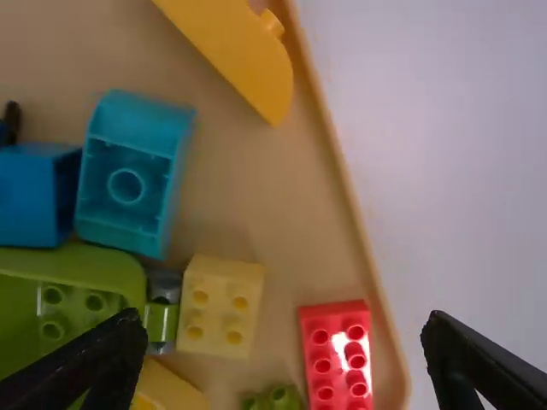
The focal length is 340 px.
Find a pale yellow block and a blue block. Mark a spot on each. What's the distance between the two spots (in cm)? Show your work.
Pale yellow block: pixel (220, 306), depth ≈ 13.8 cm
Blue block: pixel (30, 195), depth ≈ 11.0 cm
Offset across the image ≈ 7.4 cm
Depth offset = 13.8 - 11.0 = 2.8 cm
Straight-line distance = √(offset across the image² + depth offset²) = √(7.4² + 2.8²) = 7.9 cm
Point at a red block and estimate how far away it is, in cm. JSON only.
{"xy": [339, 352], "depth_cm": 15.8}
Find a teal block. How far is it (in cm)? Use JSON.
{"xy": [132, 171], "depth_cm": 11.9}
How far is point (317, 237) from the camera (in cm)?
15.2
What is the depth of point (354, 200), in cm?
14.5
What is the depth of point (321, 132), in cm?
13.9
